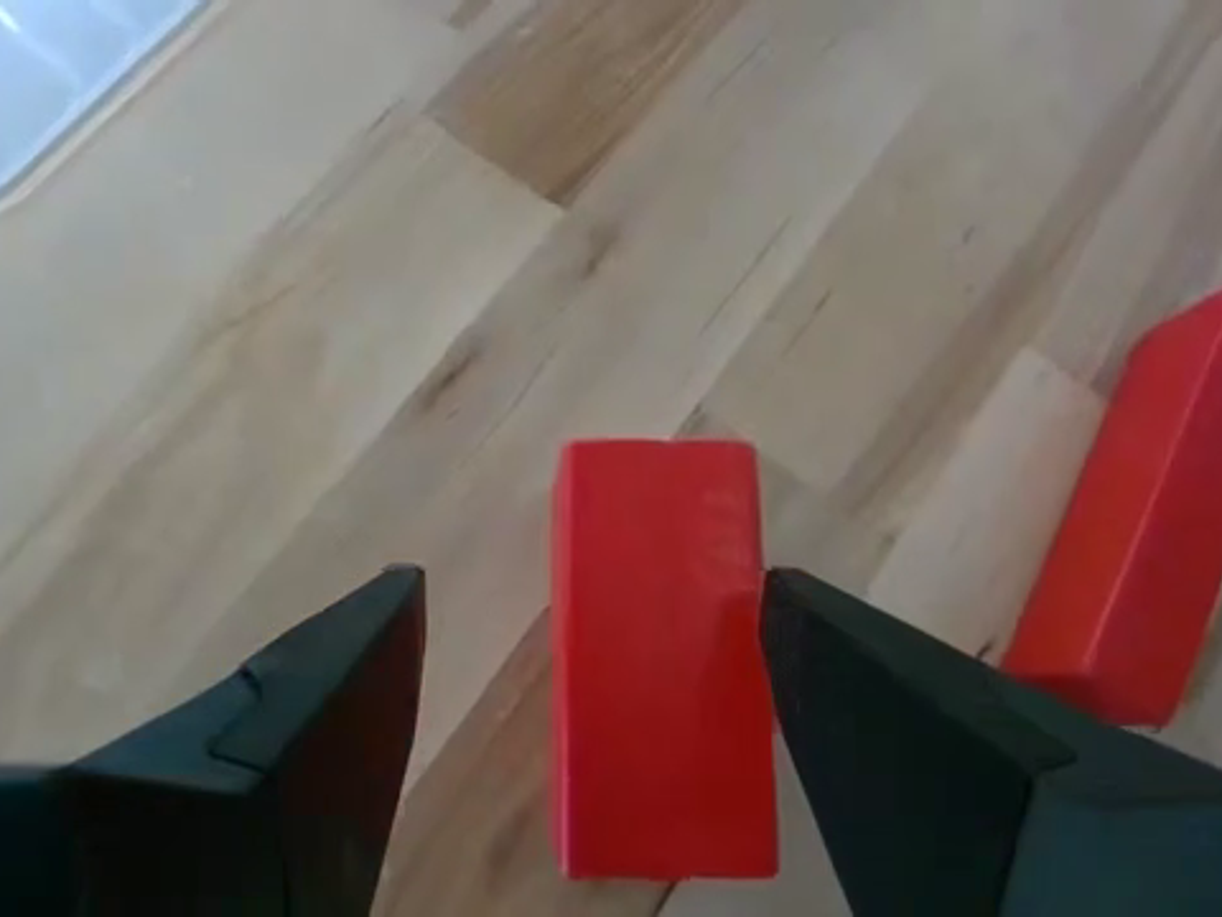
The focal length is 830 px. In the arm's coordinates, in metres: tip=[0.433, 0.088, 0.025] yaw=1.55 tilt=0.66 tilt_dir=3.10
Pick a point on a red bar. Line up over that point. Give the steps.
Red bar: at (660, 648)
Where the gripper would land: (604, 616)
Error right in the picture ≈ 0.008 m
Error up in the picture ≈ -0.005 m
Picture right, in the arm's axes = (cos(yaw), sin(yaw)) = (cos(1.55), sin(1.55)) = (0.021, 1.000)
Picture up, in the arm's axes = (-sin(yaw), cos(yaw)) = (-1.000, 0.021)
Move = error right × picture right + error up × picture up = 0.008 × (0.021, 1.000) + (-0.005) × (-1.000, 0.021) = (0.005, 0.008) m
Goal = tip + move = (0.433, 0.088) + (0.005, 0.008) = (0.438, 0.096) m
Distance to move = √(0.005² + 0.008²) = 0.009 m
Lined up to begin with (within 0.02 m)? 0.009 < 0.02, so yes
